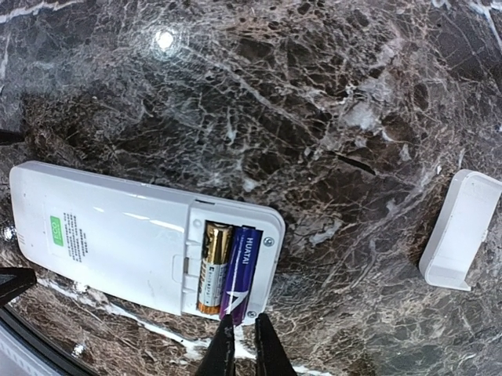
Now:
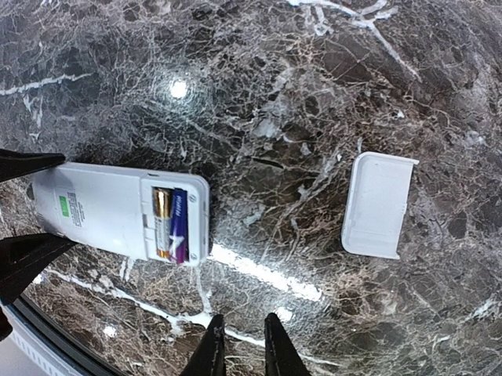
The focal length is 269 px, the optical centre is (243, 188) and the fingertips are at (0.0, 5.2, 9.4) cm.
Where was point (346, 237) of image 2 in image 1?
[429, 266]
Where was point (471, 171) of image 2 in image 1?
out of view
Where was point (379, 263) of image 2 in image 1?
[443, 290]
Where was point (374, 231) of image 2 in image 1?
[452, 259]
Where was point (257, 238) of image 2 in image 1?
[323, 261]
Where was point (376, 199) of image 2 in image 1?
[462, 223]
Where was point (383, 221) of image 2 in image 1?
[463, 248]
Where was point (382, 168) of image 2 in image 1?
[476, 189]
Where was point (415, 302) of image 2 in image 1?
[460, 326]
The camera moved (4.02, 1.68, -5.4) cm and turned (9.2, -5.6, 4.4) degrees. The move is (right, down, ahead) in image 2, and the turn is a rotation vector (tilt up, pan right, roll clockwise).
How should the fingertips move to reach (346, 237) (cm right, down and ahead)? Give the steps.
Same point in image 1: (429, 266)
Lens distortion: too large to triangulate
Estimated depth ≈ 13.4 cm
Right of the camera ≈ 5.4 cm
Down from the camera ≈ 2.6 cm
From the fingertips = (right, down, depth) - fingertips = (5.4, 2.6, 13.4) - (0.0, 5.2, 9.4) = (5.4, -2.6, 4.0) cm
Is that point where the fingertips would close? no
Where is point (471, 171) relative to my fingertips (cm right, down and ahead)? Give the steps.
Same point in image 1: out of view, so can't triangulate
Estimated depth ≈ 12.4 cm
Right of the camera ≈ 13.9 cm
Down from the camera ≈ -1.1 cm
From the fingertips = (right, down, depth) - fingertips = (13.9, -1.1, 12.4) - (0.0, 5.2, 9.4) = (13.9, -6.3, 3.0) cm
Is that point where the fingertips would close? no
